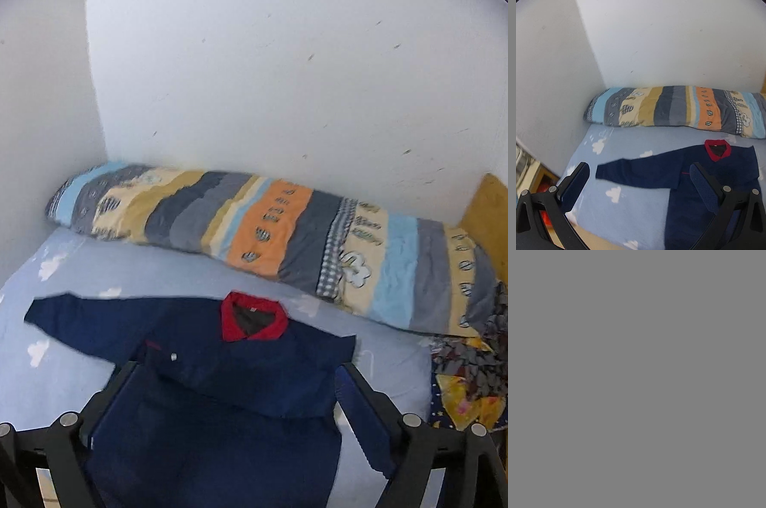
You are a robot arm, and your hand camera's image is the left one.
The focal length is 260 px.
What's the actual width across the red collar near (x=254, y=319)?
17.7cm.
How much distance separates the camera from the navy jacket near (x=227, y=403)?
54.9cm.
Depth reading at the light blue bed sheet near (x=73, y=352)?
61.9cm.
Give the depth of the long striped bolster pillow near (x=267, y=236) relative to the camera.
78.2cm.
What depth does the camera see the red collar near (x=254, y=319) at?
70.3cm.
